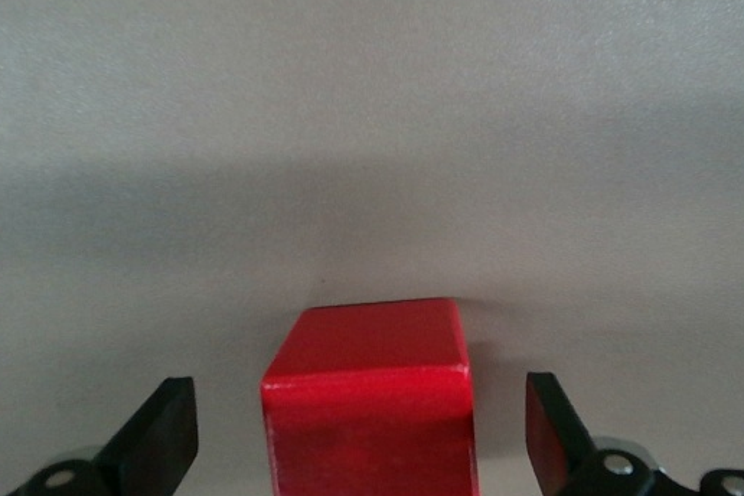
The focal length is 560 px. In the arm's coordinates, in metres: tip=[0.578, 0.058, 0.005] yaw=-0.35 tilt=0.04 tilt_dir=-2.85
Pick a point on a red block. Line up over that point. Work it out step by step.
Red block: pixel (368, 384)
Spot straight below the gripper: (364, 386)
Offset right in the picture ≈ 0.004 m
Offset up in the picture ≈ 0.016 m
Picture right, in the arm's axes = (cos(yaw), sin(yaw)) = (cos(-0.35), sin(-0.35)) = (0.939, -0.343)
Picture up, in the arm's axes = (-sin(yaw), cos(yaw)) = (0.343, 0.939)
Move = offset right · picture right + offset up · picture up = 0.004 · (0.939, -0.343) + 0.016 · (0.343, 0.939) = (0.009, 0.014) m
Target = tip + move = (0.578, 0.058) + (0.009, 0.014) = (0.587, 0.072) m
Distance to move = √(0.009² + 0.014²) = 0.017 m
Lined up to begin with (within 0.02 m)? 0.017 < 0.02, so yes
